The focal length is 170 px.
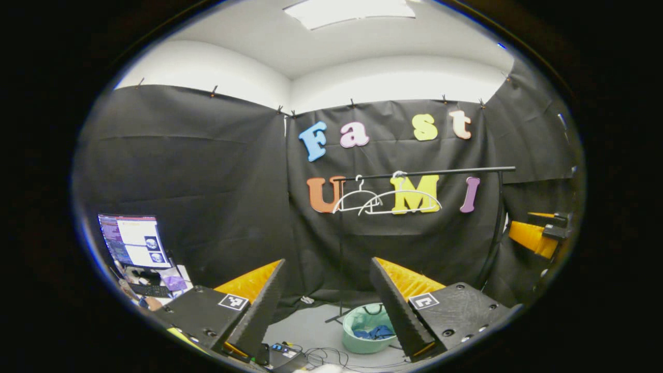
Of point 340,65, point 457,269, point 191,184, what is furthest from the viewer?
point 340,65

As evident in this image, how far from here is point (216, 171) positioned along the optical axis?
2.621 feet

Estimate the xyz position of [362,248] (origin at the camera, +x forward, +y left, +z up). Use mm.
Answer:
(1093, -225, -479)

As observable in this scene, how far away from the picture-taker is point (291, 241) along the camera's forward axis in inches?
49.34

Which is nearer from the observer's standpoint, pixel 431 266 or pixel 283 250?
pixel 431 266

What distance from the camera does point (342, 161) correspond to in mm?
1189

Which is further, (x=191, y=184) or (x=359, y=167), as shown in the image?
(x=359, y=167)

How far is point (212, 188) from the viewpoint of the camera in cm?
77.3

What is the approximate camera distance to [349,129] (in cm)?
116.5

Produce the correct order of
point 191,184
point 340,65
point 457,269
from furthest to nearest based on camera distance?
point 340,65, point 457,269, point 191,184

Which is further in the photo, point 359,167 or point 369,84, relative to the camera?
point 369,84

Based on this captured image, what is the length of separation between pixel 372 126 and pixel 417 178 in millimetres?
531

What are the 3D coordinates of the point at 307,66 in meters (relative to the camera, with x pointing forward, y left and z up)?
(1.657, 0.310, 1.911)

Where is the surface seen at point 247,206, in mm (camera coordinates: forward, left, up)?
(973, 535, -129)

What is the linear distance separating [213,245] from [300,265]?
2.580 ft

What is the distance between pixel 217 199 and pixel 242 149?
0.407m

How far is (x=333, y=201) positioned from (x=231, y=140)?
2.868 feet

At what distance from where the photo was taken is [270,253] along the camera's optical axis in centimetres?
106.3

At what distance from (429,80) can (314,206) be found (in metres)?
1.858

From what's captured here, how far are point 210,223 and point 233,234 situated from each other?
0.583 feet

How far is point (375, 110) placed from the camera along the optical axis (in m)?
1.092

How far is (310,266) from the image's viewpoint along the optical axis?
49.27 inches

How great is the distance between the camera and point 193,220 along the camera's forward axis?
2.127 ft
